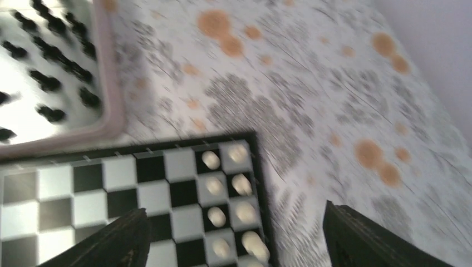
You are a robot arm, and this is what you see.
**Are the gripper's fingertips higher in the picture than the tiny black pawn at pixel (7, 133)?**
No.

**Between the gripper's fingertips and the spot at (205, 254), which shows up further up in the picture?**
In the picture, the gripper's fingertips appear further up.

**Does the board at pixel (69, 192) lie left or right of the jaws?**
Relative to my fingers, the board at pixel (69, 192) is on my left.

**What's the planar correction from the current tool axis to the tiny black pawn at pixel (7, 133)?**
The alignment correction needed for the tiny black pawn at pixel (7, 133) in the gripper frame is 25.2 cm left and 3.5 cm down.

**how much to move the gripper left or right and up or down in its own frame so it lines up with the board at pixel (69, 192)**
The alignment correction needed for the board at pixel (69, 192) in gripper coordinates is 17.8 cm left and 8.6 cm down.

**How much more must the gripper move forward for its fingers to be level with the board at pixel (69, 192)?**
To be level with the board at pixel (69, 192), the gripper must still advance 12.0 cm.

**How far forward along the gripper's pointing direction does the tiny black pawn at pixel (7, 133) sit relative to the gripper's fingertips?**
The gripper's remaining advance to be level with the tiny black pawn at pixel (7, 133) is 15.2 cm.

